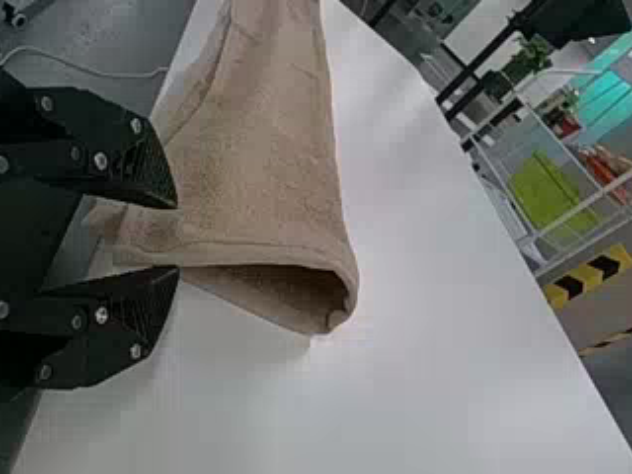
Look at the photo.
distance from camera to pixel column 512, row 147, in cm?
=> 216.8cm.
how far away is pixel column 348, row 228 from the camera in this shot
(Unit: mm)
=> 382mm.
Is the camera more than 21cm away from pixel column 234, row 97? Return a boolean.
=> True
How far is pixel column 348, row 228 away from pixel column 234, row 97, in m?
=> 0.150m.
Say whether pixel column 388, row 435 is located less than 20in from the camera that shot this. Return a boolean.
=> True
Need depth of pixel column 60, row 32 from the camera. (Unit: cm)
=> 161.4cm.
